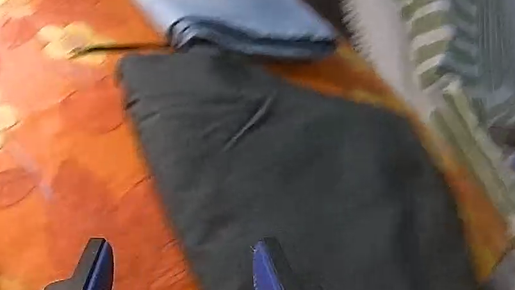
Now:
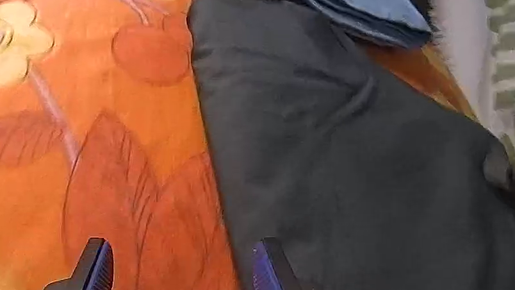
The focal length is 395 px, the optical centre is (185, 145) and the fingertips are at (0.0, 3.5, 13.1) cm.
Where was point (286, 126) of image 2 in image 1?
[203, 145]
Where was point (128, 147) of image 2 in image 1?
[88, 182]
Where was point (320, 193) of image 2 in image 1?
[235, 191]
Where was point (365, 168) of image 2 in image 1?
[271, 165]
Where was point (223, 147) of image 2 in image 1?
[157, 169]
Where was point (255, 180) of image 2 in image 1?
[183, 190]
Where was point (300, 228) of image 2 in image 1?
[221, 219]
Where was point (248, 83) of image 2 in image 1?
[170, 118]
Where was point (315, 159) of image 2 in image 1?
[228, 166]
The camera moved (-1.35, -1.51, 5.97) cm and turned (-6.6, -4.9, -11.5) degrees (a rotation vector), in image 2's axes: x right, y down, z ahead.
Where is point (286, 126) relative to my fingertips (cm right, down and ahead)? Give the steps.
Same point in image 1: (203, 145)
Lens distortion: too large to triangulate
Depth ~ 18.8 cm
Right of the camera = (x - centre x) * depth / focal length = (286 - 185) * 18.8 / 395 = 4.8 cm
Down from the camera = (y - centre y) * depth / focal length = (126 - 145) * 18.8 / 395 = -0.9 cm
Offset = (right, down, depth) - fingertips = (4.8, -0.9, 18.8) - (0.0, 3.5, 13.1) = (4.8, -4.4, 5.7) cm
Between the fingers? no
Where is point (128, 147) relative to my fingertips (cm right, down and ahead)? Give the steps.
Same point in image 1: (88, 182)
Lens distortion: small
With the camera's turn undone = (88, 182) rotated by (6.6, 4.9, 11.5) degrees = (122, 120)
Parallax in y = 120 - 147 = -27 px
Pixels from centre = 120 - 145 = -25 px
Depth = (focal length * move down - pixels from centre * move ahead) / parallax = (395 * (-1.51) - (-25) * 5.97) / (-27) = (-596.45 - (-149.25)) / (-27) = -447.2 / (-27) = 16.6 cm
Right of the camera = (x - centre x) * depth / focal length = (128 - 185) * 16.6 / 395 = -2.4 cm
Down from the camera = (y - centre y) * depth / focal length = (147 - 145) * 16.6 / 395 = 0.1 cm
Offset = (right, down, depth) - fingertips = (-2.4, 0.1, 16.6) - (0.0, 3.5, 13.1) = (-2.4, -3.4, 3.5) cm
Between the fingers? no
